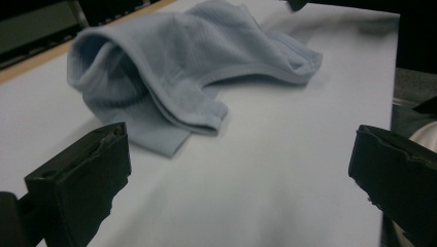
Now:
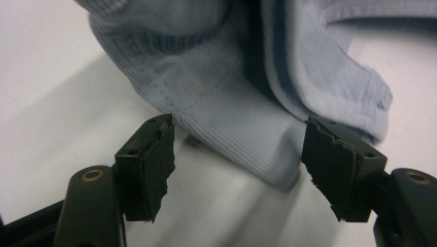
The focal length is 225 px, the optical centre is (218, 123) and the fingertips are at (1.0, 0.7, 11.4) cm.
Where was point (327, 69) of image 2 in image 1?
[194, 104]
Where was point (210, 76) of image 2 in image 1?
[138, 116]
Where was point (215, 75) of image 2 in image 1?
[140, 116]
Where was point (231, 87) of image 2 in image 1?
[148, 120]
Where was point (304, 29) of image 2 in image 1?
[181, 90]
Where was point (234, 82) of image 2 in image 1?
[150, 118]
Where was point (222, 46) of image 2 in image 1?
[145, 105]
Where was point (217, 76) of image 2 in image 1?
[141, 116]
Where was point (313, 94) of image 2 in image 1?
[183, 114]
